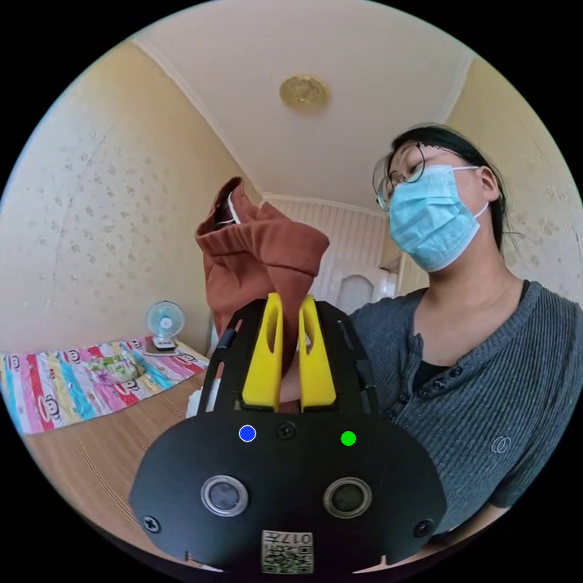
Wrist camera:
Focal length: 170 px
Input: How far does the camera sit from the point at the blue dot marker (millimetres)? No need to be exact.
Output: 45 millimeters.
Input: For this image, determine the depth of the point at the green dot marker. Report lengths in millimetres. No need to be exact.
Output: 44 millimeters.
